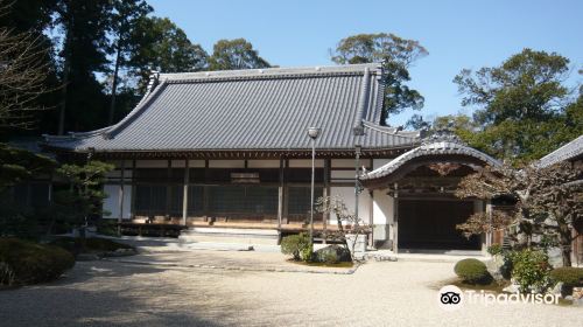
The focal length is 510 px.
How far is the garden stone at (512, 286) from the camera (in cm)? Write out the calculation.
Edges: (501, 290), (519, 290)
Actual size ≈ 37.2 cm
Size in pixels = 519 - 501 = 18 px
Depth = focal length × actual size / size in pixels = 510 × 37.2 / 18 = 1054.0 cm
